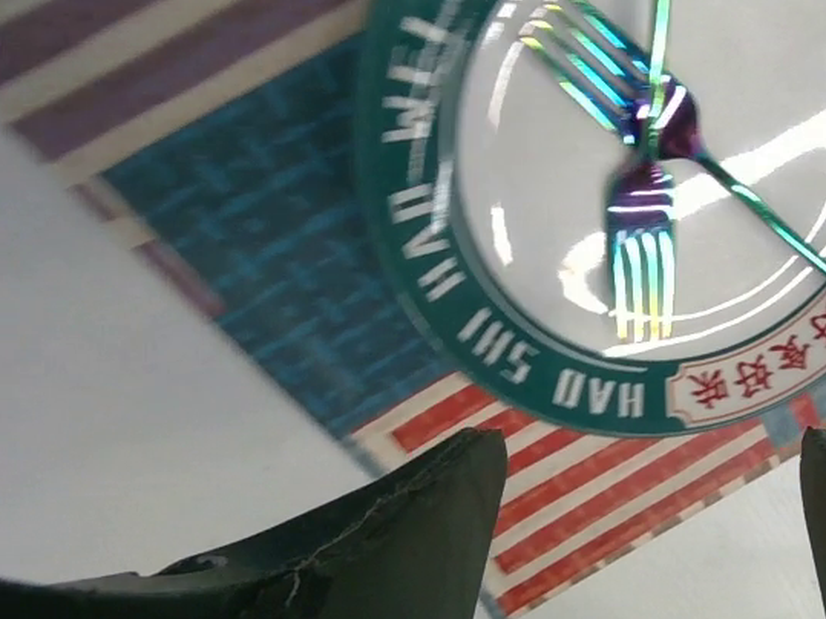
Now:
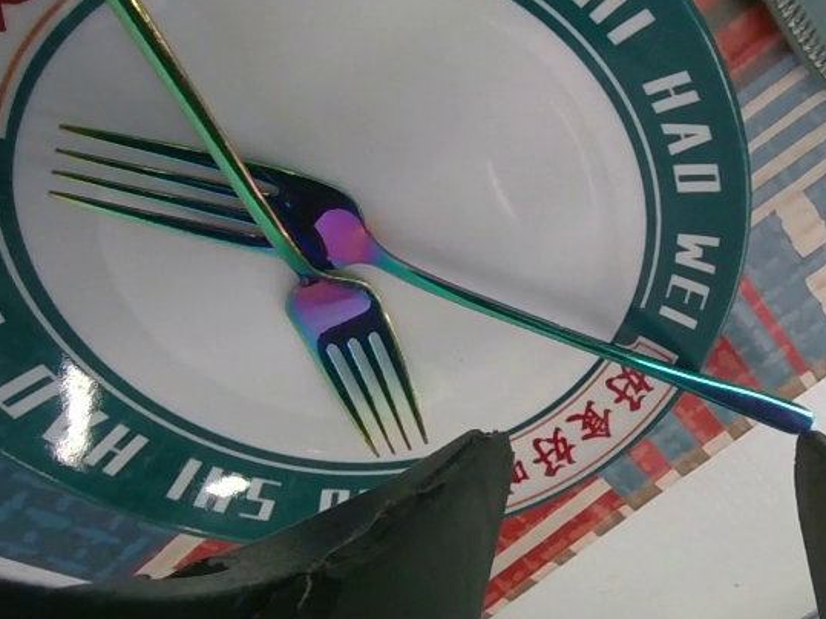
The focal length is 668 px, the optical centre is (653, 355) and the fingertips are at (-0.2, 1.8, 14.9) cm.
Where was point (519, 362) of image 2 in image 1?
[754, 284]
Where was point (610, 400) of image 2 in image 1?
[811, 336]
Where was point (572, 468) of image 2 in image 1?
[764, 394]
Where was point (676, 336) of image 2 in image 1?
out of view
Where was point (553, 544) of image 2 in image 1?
[705, 484]
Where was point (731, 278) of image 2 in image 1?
out of view
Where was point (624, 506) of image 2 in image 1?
[774, 456]
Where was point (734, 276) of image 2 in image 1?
out of view
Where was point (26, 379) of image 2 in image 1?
[416, 191]
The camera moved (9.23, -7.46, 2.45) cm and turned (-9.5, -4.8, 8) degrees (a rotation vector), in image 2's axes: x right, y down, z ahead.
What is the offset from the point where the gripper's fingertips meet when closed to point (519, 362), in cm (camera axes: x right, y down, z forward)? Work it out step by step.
Match in image 1: (754, 284)
Lens distortion: small
Without the rotation = (754, 284) rotated by (9.5, 4.8, -8) degrees = (797, 149)
Shift in x = 797 - 519 = 278 px
Pixels from centre = 797 - 653 = 144 px
Depth = (focal length × move right - pixels from centre × move ahead) / shift = (668 × 9.23 - 144 × 2.45) / 278 = (6165.64 - 352.8) / 278 = 5812.84 / 278 = 20.9 cm
Right of the camera = (x - centre x) × depth / focal length = (519 - 653) × 20.9 / 668 = -4.2 cm
Down from the camera = (y - centre y) × depth / focal length = (362 - 355) × 20.9 / 668 = 0.2 cm
Offset = (right, down, depth) - fingertips = (-4.2, 0.2, 20.9) - (-0.2, 1.8, 14.9) = (-4.0, -1.6, 6.0) cm
Between the fingers? no
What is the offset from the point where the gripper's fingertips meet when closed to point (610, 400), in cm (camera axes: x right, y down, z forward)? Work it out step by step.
Match in image 1: (811, 336)
Lens distortion: small
Without the rotation = (811, 336) rotated by (9.5, 4.8, -8) degrees = (863, 195)
Shift in x = 863 - 610 = 253 px
Pixels from centre = 863 - 653 = 210 px
Depth = (focal length × move right - pixels from centre × move ahead) / shift = (668 × 9.23 - 210 × 2.45) / 253 = (6165.64 - 514.5) / 253 = 5651.14 / 253 = 22.3 cm
Right of the camera = (x - centre x) × depth / focal length = (610 - 653) × 22.3 / 668 = -1.4 cm
Down from the camera = (y - centre y) × depth / focal length = (400 - 355) × 22.3 / 668 = 1.5 cm
Offset = (right, down, depth) - fingertips = (-1.4, 1.5, 22.3) - (-0.2, 1.8, 14.9) = (-1.2, -0.3, 7.4) cm
Between the fingers? no
